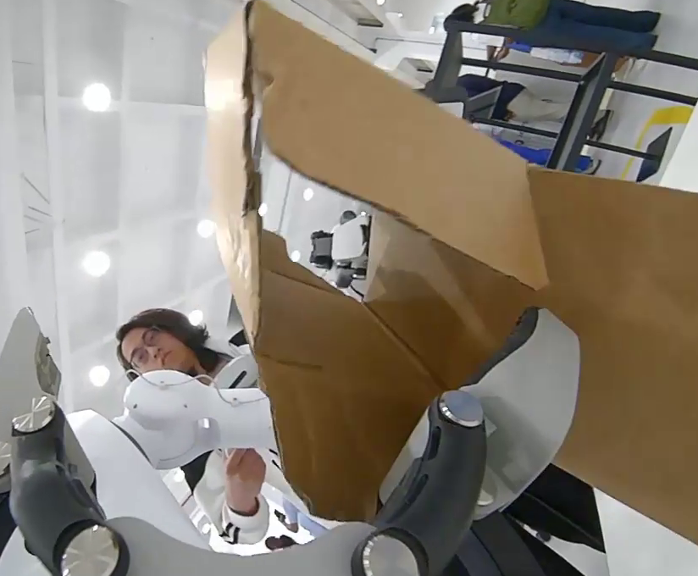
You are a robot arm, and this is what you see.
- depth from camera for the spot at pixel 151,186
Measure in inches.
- around 153.5 in
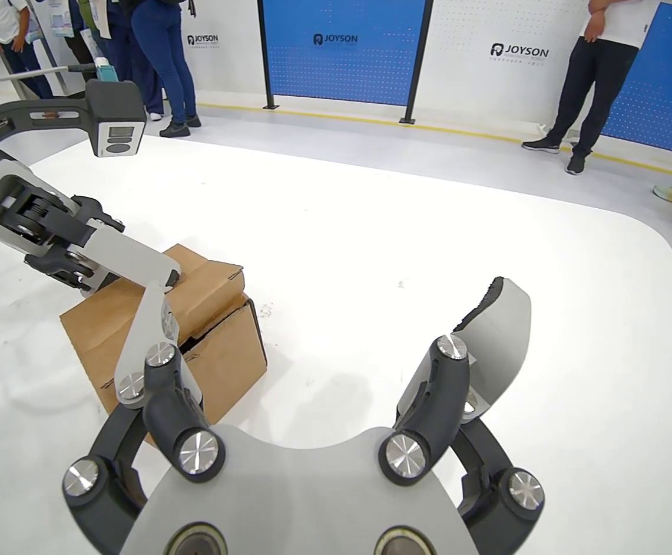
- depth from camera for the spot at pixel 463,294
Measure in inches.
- around 10.8 in
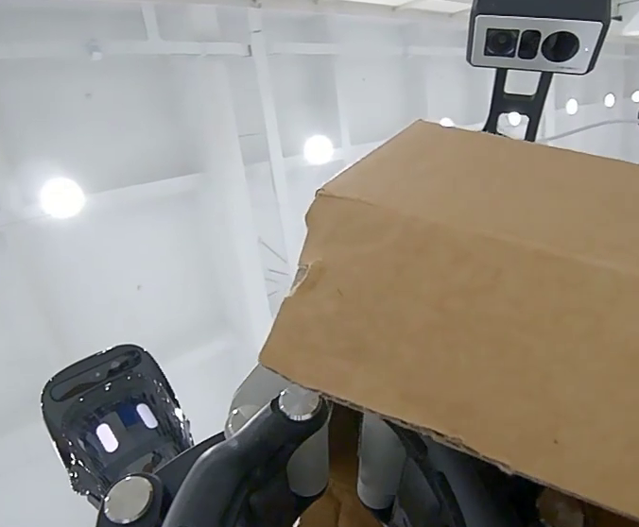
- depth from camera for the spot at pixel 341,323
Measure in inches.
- around 2.9 in
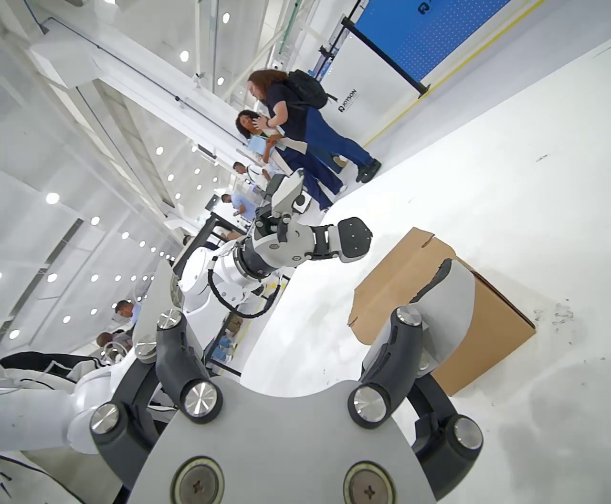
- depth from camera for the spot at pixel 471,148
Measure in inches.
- around 12.0 in
